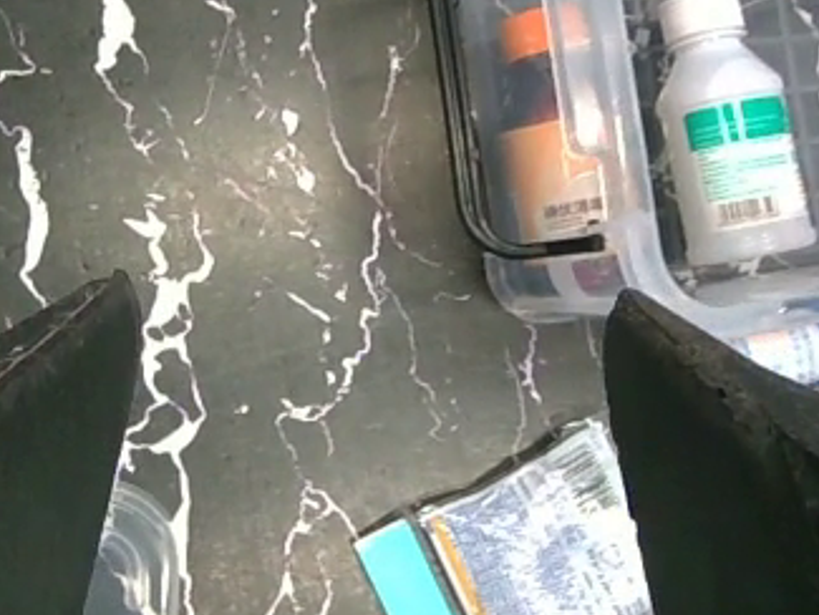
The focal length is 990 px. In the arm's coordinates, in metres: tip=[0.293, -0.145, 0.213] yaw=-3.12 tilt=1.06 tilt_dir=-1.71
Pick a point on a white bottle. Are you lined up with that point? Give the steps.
White bottle: at (724, 109)
Where the gripper would land, going straight down: (223, 332)
Offset right in the image ~ 0.168 m
Offset up in the image ~ 0.077 m
Image right, in the arm's axes = (cos(yaw), sin(yaw)) = (cos(-3.12), sin(-3.12)) = (-1.000, -0.022)
Image up, in the arm's axes = (-sin(yaw), cos(yaw)) = (0.022, -1.000)
Move = offset right * image right + offset up * image up = 0.168 * (-1.000, -0.022) + 0.077 * (0.022, -1.000) = (-0.166, -0.081) m
Goal = tip + move = (0.293, -0.145) + (-0.166, -0.081) = (0.127, -0.226) m
Distance to move = sqrt((-0.166)**2 + (-0.081)**2) = 0.185 m
Lined up (within 0.02 m)? 0.185 >= 0.02, so no
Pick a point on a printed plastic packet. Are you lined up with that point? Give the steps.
Printed plastic packet: at (505, 580)
Where the gripper would land, going straight down: (223, 332)
Offset right in the image ~ 0.097 m
Offset up in the image ~ -0.084 m
Image right, in the arm's axes = (cos(yaw), sin(yaw)) = (cos(-3.12), sin(-3.12)) = (-1.000, -0.022)
Image up, in the arm's axes = (-sin(yaw), cos(yaw)) = (0.022, -1.000)
Move = offset right * image right + offset up * image up = 0.097 * (-1.000, -0.022) + (-0.084) * (0.022, -1.000) = (-0.099, 0.082) m
Goal = tip + move = (0.293, -0.145) + (-0.099, 0.082) = (0.194, -0.063) m
Distance to move = sqrt((-0.099)**2 + 0.082**2) = 0.129 m
Lined up (within 0.02 m)? 0.129 >= 0.02, so no
